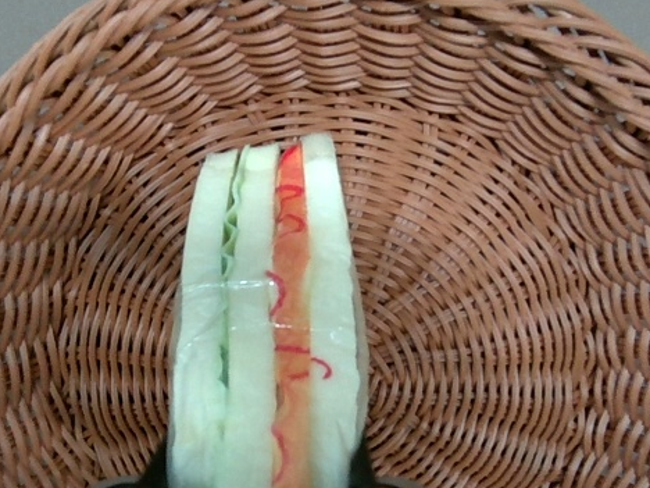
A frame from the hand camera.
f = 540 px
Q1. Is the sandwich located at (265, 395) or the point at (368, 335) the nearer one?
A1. The sandwich located at (265, 395).

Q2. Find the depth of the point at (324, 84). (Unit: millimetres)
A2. About 201 millimetres.

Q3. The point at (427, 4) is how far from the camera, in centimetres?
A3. About 16.7 centimetres.

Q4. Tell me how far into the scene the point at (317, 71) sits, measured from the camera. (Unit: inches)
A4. About 7.8 inches.

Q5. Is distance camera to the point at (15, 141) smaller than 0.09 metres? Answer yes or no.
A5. No.

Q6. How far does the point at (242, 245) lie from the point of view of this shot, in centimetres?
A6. About 16.5 centimetres.

